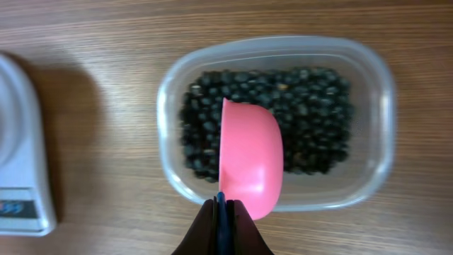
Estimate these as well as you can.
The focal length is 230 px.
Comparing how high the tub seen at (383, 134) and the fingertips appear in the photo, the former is higher.
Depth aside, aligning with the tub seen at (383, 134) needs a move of 0.10 meters to the right and 0.00 meters up.
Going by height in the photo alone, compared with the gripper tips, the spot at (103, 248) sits lower.
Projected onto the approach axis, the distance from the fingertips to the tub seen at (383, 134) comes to 0.06 meters.
